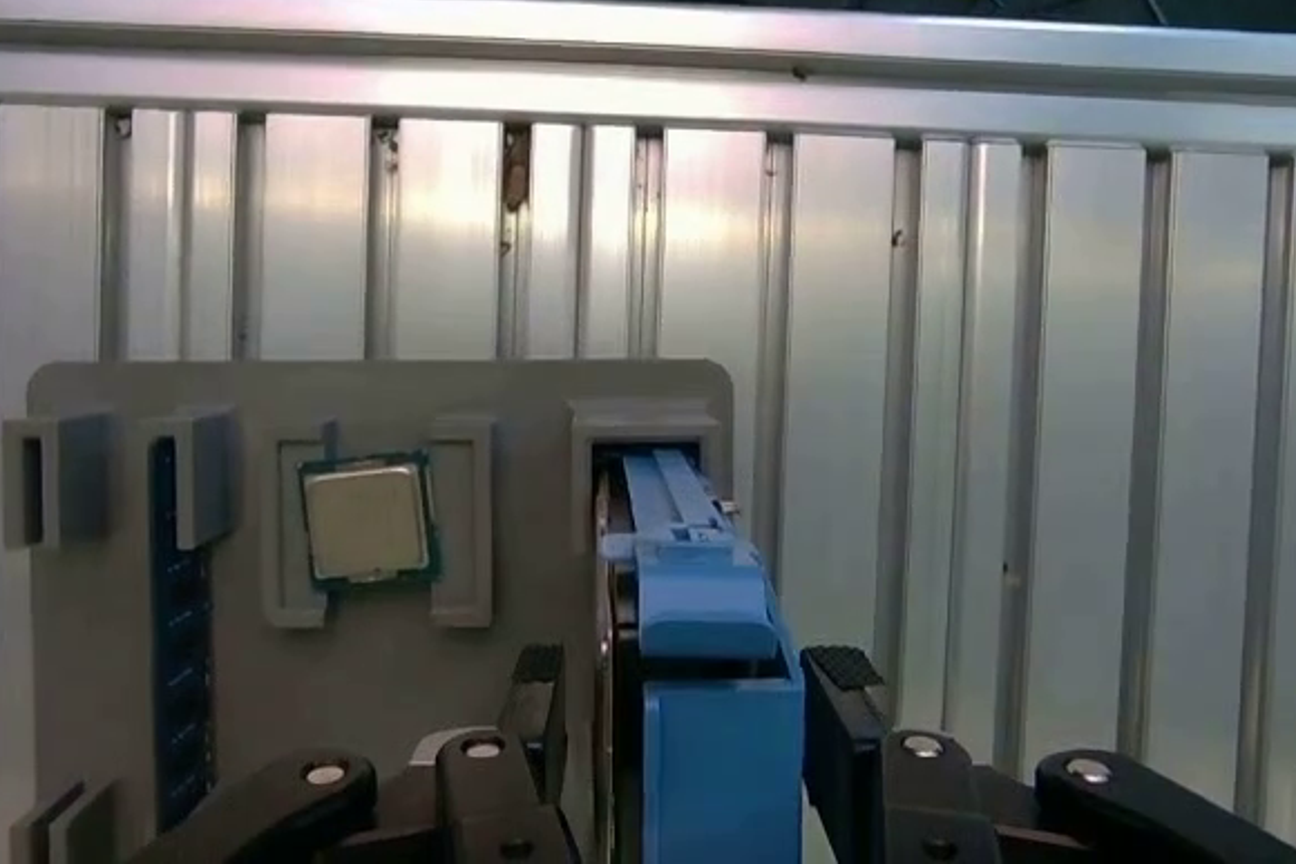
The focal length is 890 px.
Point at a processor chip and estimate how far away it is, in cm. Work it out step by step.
Position in the image: (367, 505)
Edge pixels: (361, 457), (374, 582)
Size in pixels = √((374 − 361)² + (582 − 457)²) = 126 px
Real size ≈ 3.5 cm
Distance = focal length × real size ÷ size in pixels = 890 × 3.5 ÷ 126 = 24.7 cm
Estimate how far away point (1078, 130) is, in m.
0.27
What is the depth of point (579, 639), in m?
0.26
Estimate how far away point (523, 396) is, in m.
0.26
